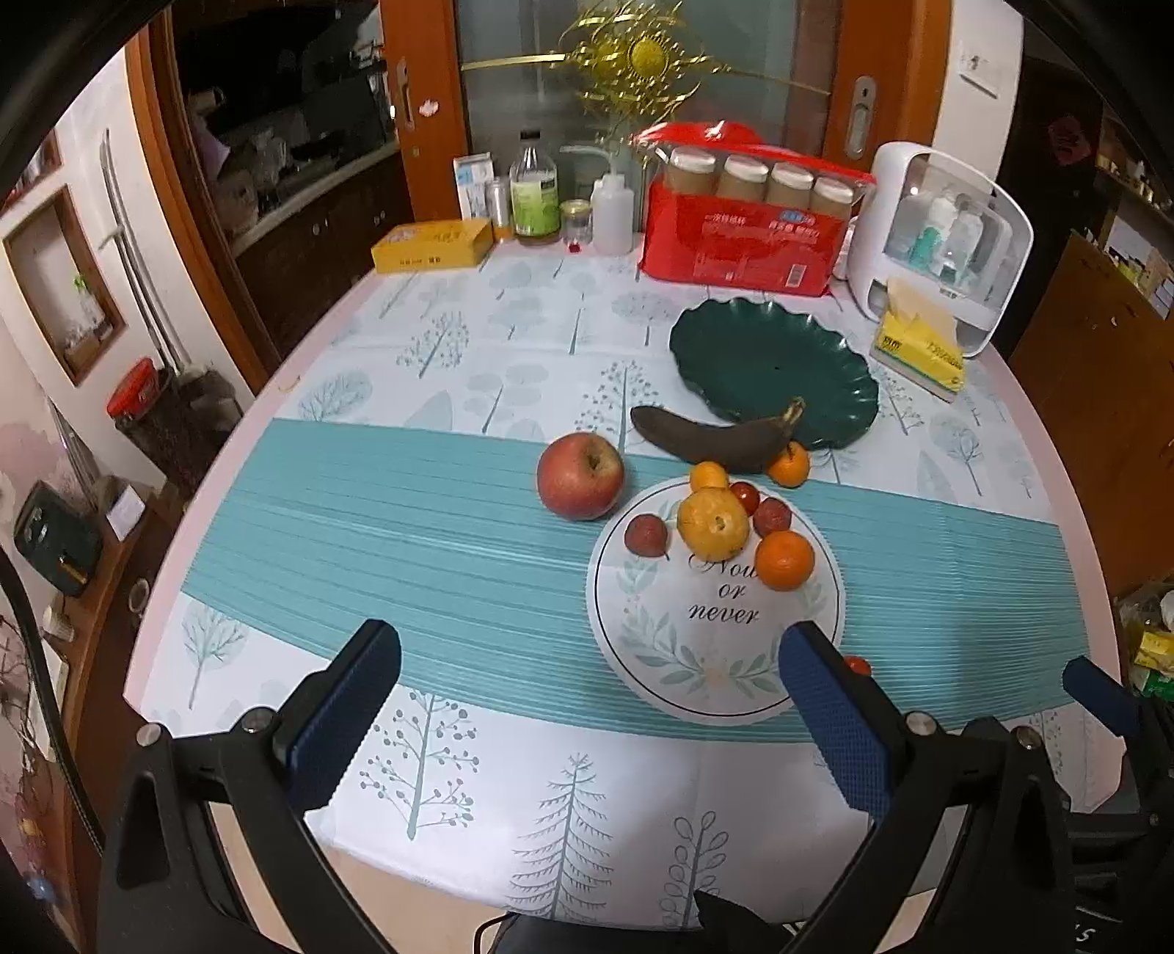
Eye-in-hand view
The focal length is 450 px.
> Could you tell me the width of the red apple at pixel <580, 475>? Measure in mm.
66 millimetres.
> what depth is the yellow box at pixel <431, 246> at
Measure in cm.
59.0 centimetres.
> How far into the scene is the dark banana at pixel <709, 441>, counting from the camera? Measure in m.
0.356 metres.
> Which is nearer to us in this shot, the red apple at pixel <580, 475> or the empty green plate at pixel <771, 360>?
The red apple.
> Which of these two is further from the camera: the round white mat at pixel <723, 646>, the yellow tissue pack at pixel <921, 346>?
The yellow tissue pack.
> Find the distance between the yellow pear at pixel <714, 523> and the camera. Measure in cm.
30.5 centimetres.
